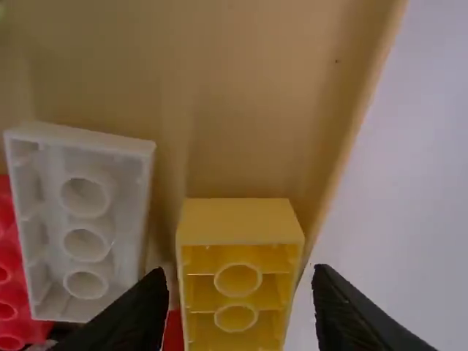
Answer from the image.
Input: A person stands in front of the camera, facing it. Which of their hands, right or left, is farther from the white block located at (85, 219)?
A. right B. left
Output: B.
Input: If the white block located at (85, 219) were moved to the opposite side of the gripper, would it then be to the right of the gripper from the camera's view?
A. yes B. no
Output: A.
